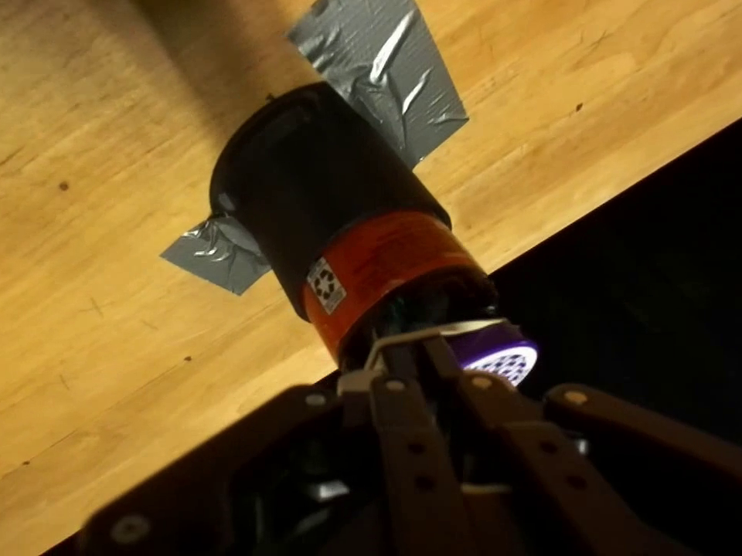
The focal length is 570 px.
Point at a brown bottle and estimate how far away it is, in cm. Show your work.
Location: (395, 255)
Edges: (306, 313), (468, 254)
Apparent span = sqrt((468 - 306)**2 + (313 - 254)**2) = 172 px
Real span ~ 6.9 cm
Distance from the camera = focal length * real span / apparent span = 570 * 6.9 / 172 = 22.9 cm
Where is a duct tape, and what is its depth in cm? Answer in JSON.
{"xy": [392, 81], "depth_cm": 26.7}
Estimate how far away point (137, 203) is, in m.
0.26
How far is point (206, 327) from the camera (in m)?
0.36
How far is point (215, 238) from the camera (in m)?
0.30
